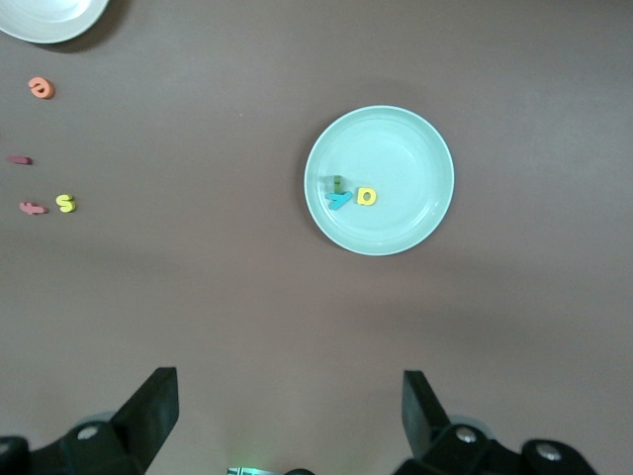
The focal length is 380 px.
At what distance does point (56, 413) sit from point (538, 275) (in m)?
0.802

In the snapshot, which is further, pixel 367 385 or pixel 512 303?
pixel 367 385

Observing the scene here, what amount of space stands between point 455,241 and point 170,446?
57.7 centimetres

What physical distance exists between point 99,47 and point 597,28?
641 mm

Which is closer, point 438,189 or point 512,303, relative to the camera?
point 438,189

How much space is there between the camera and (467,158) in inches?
20.53

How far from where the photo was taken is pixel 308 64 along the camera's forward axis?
0.497 meters

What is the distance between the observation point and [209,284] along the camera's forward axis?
0.574m

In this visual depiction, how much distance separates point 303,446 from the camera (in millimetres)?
640

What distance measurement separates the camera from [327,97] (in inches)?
19.95

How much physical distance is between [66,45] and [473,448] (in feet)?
2.055

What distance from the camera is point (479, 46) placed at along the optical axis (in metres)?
0.487

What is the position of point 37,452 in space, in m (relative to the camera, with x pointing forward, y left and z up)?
(0.102, 0.076, -0.057)

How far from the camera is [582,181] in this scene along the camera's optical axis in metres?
0.526

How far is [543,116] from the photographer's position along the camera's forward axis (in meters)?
0.506

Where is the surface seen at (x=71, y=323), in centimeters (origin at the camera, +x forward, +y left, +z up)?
(59.4, 38.7, -13.2)

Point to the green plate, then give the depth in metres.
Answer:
(396, 147), 0.517 metres
